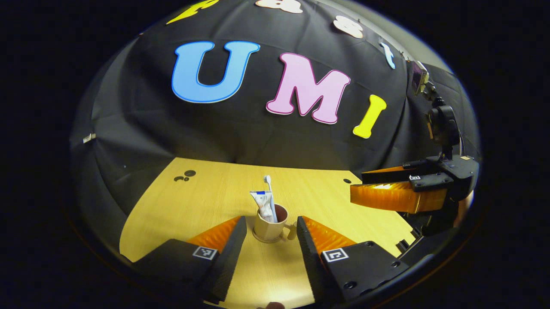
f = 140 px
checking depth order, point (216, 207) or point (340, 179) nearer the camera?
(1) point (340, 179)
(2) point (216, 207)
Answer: 2
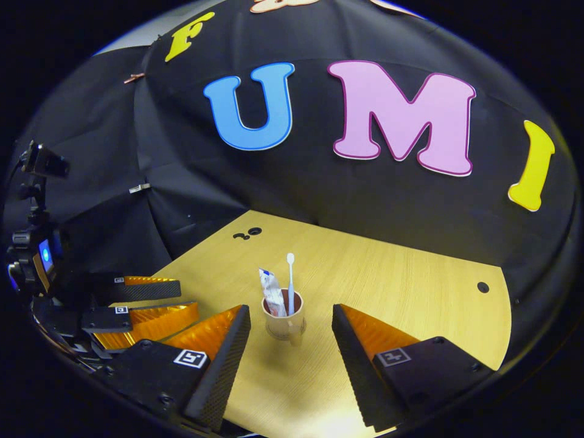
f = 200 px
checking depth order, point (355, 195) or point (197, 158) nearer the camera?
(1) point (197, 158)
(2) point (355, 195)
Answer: 2
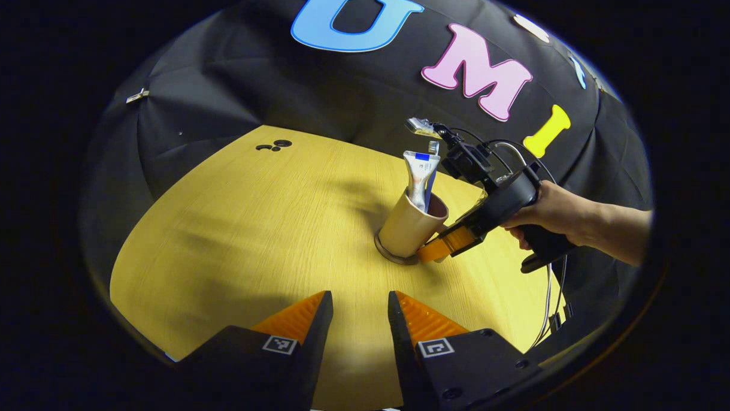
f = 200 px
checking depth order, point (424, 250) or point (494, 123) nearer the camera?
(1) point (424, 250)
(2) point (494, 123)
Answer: 1
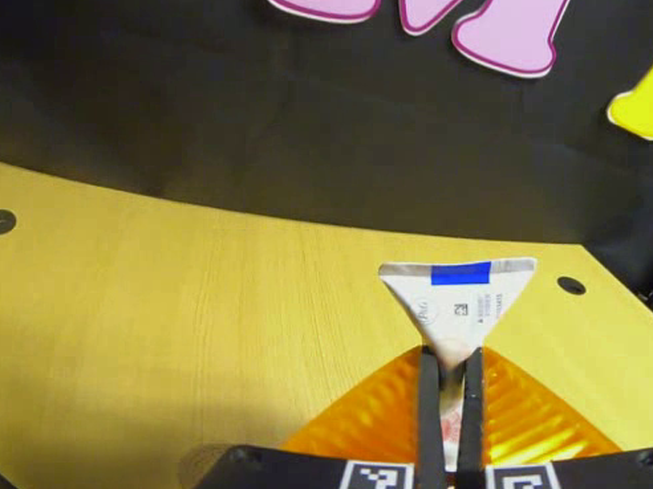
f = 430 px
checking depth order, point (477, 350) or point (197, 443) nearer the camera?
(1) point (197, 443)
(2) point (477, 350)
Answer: 2
